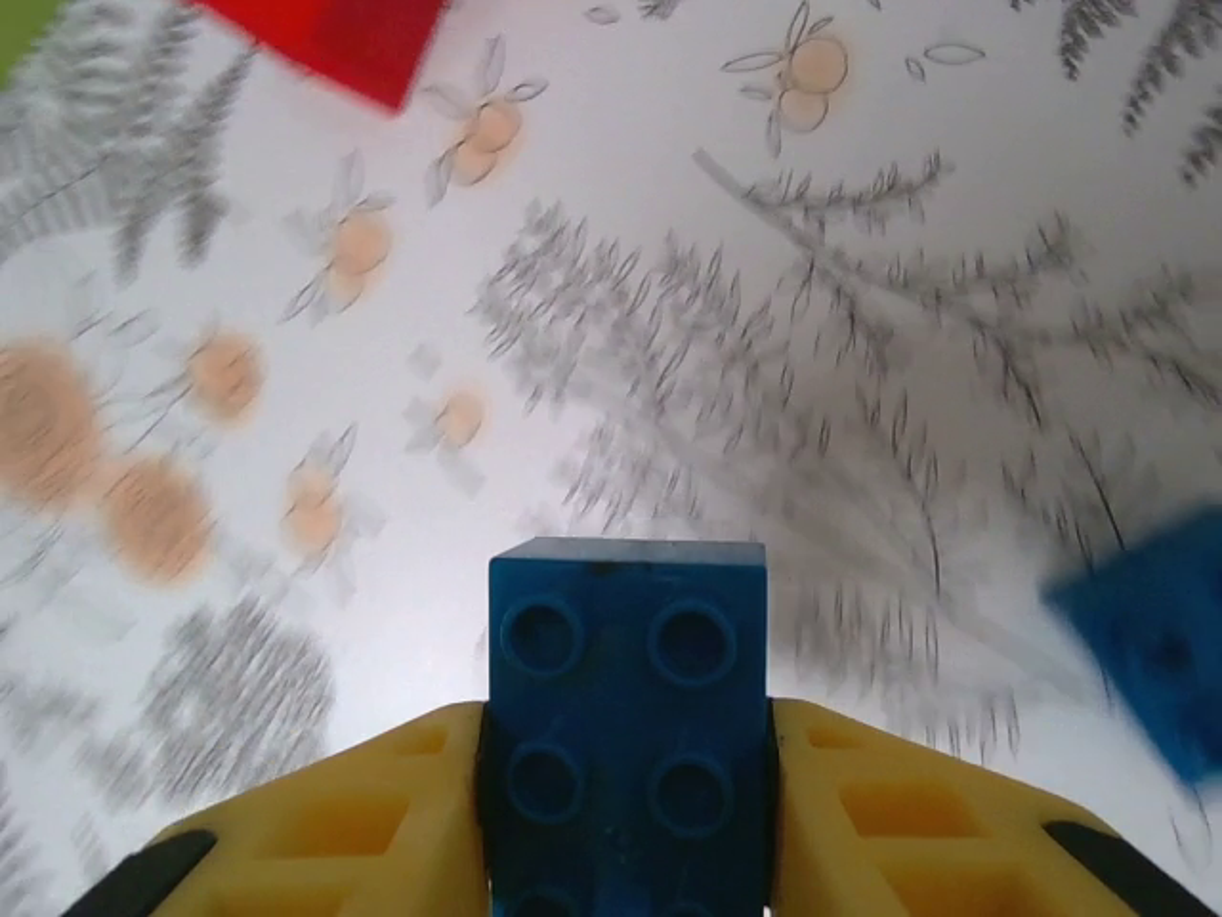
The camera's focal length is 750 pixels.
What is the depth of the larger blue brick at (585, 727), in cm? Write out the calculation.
Physical size ≈ 3.1 cm
Edges: (485, 727), (770, 727)
Apparent size = 770 − 485 = 285 px
Depth = focal length × physical size ÷ apparent size = 750 × 3.1 ÷ 285 = 8.2 cm
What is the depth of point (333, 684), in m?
0.166
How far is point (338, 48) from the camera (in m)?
0.127
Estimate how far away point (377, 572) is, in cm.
16.0
